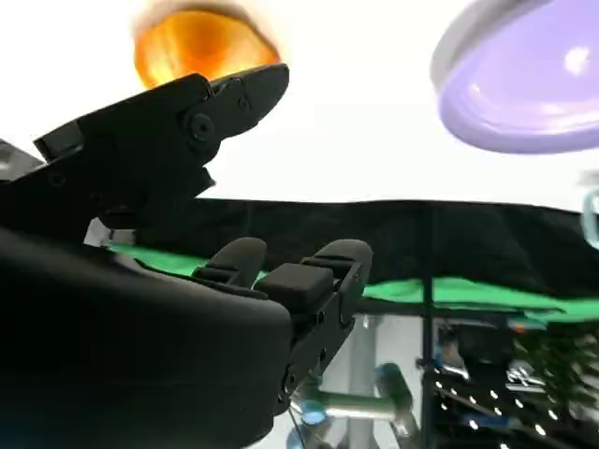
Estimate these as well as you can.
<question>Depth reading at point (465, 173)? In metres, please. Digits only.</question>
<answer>0.44</answer>
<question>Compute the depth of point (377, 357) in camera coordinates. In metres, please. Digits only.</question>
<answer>1.52</answer>
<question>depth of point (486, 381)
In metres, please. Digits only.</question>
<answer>3.10</answer>
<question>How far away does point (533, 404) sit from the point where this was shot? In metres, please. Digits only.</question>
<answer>4.15</answer>
